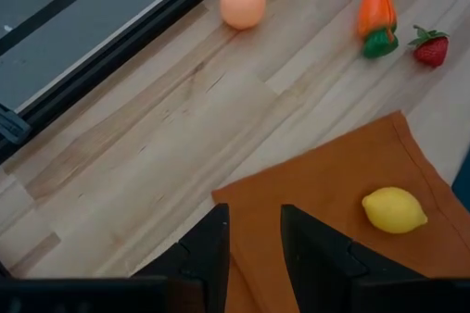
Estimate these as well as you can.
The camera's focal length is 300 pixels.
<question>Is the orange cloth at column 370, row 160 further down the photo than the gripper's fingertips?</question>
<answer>no</answer>
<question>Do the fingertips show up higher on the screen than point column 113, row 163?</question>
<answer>no</answer>
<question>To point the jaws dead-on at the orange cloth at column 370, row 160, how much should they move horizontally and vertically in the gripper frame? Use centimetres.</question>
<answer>13.9 centimetres right / 4.4 centimetres down</answer>
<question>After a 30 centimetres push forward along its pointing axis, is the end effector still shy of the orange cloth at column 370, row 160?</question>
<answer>no</answer>
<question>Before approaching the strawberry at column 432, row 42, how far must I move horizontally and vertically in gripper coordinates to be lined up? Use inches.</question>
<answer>8.6 inches right / 3.0 inches up</answer>
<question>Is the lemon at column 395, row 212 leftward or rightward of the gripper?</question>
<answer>right</answer>
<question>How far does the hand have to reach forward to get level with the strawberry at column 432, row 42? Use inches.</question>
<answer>about 10.6 inches</answer>
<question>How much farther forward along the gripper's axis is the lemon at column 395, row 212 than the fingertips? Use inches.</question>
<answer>about 5.9 inches</answer>
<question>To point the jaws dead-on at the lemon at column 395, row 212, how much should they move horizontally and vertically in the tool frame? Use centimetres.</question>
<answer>14.2 centimetres right / 7.5 centimetres down</answer>
